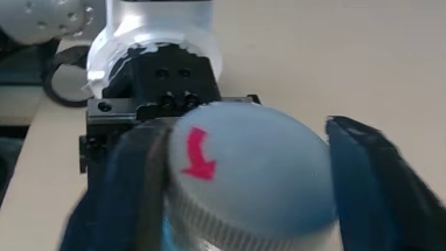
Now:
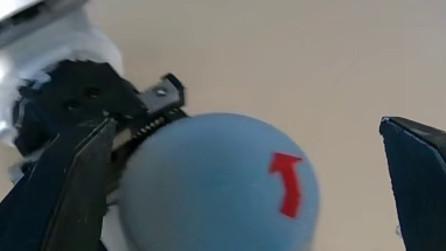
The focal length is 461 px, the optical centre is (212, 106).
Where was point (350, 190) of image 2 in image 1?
out of view
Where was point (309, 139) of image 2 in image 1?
hidden
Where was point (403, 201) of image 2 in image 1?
on the gripper
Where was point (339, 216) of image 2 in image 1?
out of view
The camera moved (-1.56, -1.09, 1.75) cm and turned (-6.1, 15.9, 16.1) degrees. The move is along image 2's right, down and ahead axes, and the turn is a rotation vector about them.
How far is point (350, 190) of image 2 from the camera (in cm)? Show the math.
Match in image 1: out of view, so can't triangulate
Depth ≈ 33.9 cm
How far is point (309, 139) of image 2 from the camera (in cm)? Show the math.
Match in image 1: hidden, so can't triangulate
Depth ≈ 37.7 cm
